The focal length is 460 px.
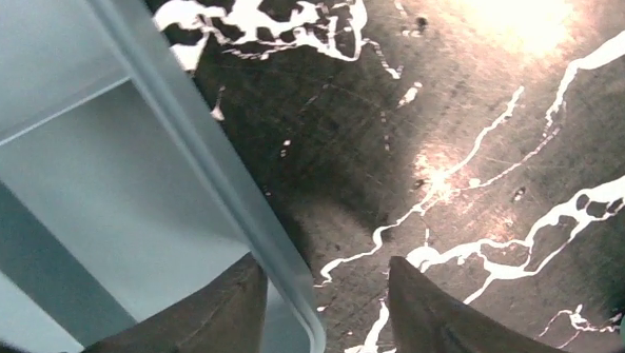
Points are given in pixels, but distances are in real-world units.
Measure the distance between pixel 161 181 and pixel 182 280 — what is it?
4.1 centimetres

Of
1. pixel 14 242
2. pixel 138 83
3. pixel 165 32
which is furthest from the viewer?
pixel 14 242

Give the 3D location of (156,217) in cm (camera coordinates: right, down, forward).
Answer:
(-5.2, 1.4, 15.3)

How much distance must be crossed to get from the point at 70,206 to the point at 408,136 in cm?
11.1

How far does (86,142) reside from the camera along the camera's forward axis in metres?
0.141

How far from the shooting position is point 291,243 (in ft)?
0.511

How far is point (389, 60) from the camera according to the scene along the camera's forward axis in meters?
0.128

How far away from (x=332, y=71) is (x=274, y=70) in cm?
1.6

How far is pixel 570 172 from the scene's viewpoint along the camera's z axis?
142 mm

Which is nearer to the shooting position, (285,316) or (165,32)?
(165,32)

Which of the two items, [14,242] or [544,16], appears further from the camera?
[14,242]

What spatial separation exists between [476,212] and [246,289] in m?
0.082

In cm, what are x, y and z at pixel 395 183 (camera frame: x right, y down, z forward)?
(2.7, 0.2, 14.6)

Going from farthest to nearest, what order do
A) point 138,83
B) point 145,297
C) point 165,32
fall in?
point 145,297 → point 165,32 → point 138,83

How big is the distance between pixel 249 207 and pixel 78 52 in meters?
0.063

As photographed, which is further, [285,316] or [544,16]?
[285,316]

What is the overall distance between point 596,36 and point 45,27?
0.482ft

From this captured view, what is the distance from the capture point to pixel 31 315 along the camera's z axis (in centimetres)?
17.6

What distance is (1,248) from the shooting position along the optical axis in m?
0.141

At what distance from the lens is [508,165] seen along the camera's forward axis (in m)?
0.141

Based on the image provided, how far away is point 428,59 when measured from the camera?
127mm

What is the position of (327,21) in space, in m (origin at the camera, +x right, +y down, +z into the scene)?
(0.004, -0.041, 0.124)

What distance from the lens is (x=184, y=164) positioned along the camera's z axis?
143 millimetres
